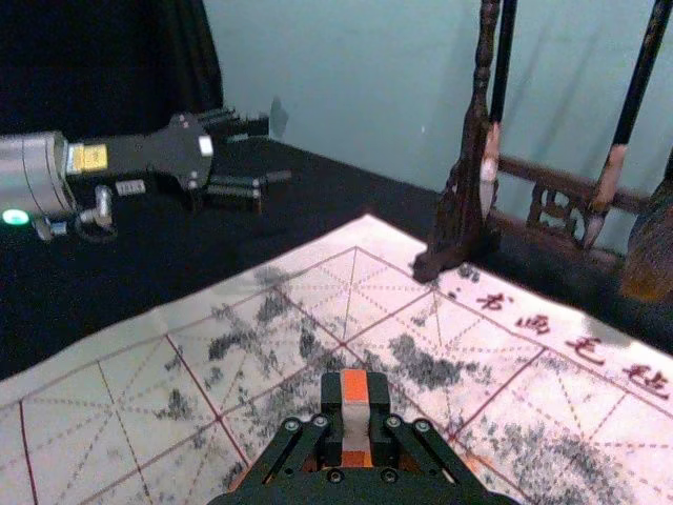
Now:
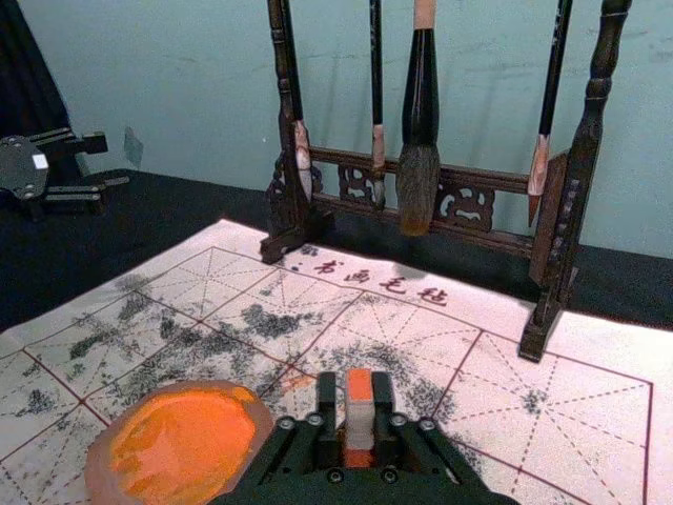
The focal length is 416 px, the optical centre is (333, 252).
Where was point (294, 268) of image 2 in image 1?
[452, 295]
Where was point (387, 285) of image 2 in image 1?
[576, 347]
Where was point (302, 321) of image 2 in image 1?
[464, 372]
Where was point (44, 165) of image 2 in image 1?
[209, 150]
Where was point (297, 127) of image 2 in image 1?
[491, 131]
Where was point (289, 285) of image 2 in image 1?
[446, 317]
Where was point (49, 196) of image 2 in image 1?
[212, 186]
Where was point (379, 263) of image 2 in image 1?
[562, 310]
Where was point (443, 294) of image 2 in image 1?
[661, 378]
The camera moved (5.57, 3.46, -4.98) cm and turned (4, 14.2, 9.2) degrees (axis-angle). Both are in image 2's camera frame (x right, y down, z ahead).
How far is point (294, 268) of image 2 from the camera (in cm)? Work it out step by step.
Match in image 1: (452, 295)
Lens distortion: small
Without the rotation = (452, 295) rotated by (-4, -14.2, -9.2) degrees = (354, 311)
Disparity in x = 354 - 294 = 60 px
Pixels from centre = 354 - 333 = 21 px
Depth = (focal length * move right - pixels from centre * move ahead) / disparity = (416 * 5.57 - 21 * (-4.98)) / 60 = (2317.12 - (-104.58)) / 60 = 2421.7 / 60 = 40.4 cm
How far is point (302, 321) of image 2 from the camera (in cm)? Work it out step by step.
Match in image 1: (464, 372)
Lens distortion: small
Without the rotation = (464, 372) rotated by (-4, -14.2, -9.2) degrees = (378, 383)
Disparity in x = 378 - 302 = 76 px
Pixels from centre = 378 - 333 = 45 px
Depth = (focal length * move right - pixels from centre * move ahead) / disparity = (416 * 5.57 - 45 * (-4.98)) / 76 = (2317.12 - (-224.1)) / 76 = 2541.22 / 76 = 33.4 cm
